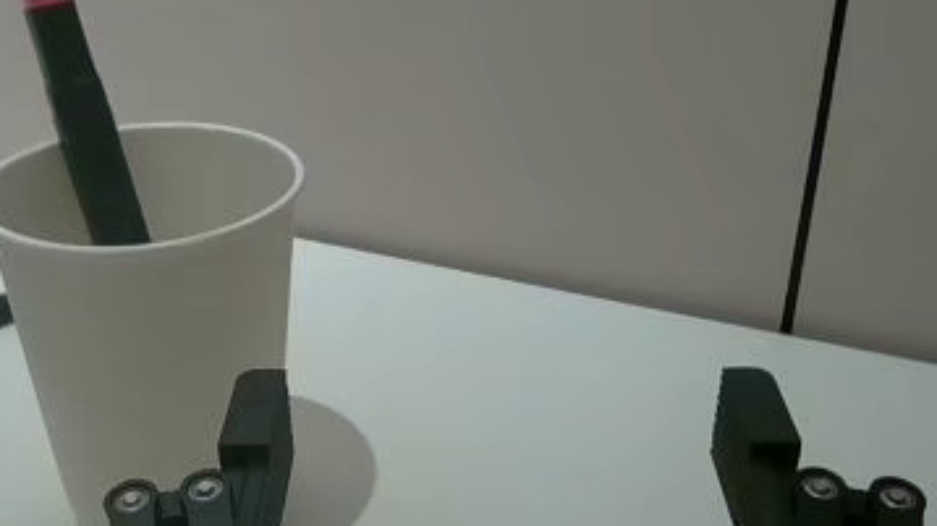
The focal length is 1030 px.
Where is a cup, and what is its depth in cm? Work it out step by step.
Position in the image: (140, 333)
Endpoints: (26, 365), (288, 280)
Apparent span = sqrt((288 - 26)**2 + (365 - 280)**2) = 275 px
True span ~ 7.2 cm
Depth = focal length * true span / apparent span = 1030 * 7.2 / 275 = 27.0 cm
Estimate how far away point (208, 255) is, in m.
0.252
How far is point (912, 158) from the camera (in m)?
0.388
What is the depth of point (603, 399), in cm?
38.2
